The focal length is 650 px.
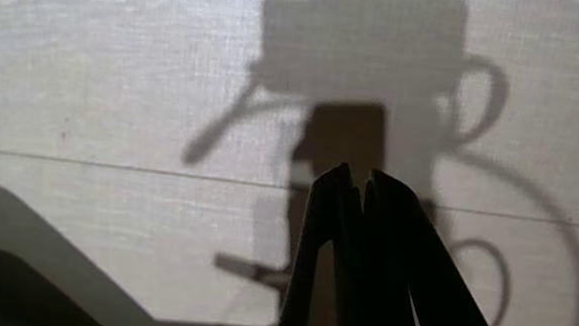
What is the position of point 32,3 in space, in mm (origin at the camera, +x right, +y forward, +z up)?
(-162, 424, 100)

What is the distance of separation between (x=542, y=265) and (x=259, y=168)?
0.717 feet

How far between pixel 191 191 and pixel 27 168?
0.378 feet

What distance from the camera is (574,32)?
16.31 inches

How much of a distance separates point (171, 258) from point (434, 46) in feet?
0.780

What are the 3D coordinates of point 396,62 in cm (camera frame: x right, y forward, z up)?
(7.0, 42.5, 6.4)

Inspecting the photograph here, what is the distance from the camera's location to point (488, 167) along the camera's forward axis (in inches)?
17.52

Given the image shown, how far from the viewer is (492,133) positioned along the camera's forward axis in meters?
0.438

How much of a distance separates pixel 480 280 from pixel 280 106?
0.196 meters

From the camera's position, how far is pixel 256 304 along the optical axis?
1.607 ft

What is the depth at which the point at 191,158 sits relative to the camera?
0.453 m

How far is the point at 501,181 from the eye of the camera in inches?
17.64

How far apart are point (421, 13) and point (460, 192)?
12.6 cm

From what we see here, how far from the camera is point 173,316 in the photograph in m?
0.495

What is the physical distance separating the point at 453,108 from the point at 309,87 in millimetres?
97

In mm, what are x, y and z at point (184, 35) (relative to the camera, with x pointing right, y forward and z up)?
(-67, 426, 81)

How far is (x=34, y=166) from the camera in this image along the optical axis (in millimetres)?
460

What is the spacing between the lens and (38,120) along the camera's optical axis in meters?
0.449
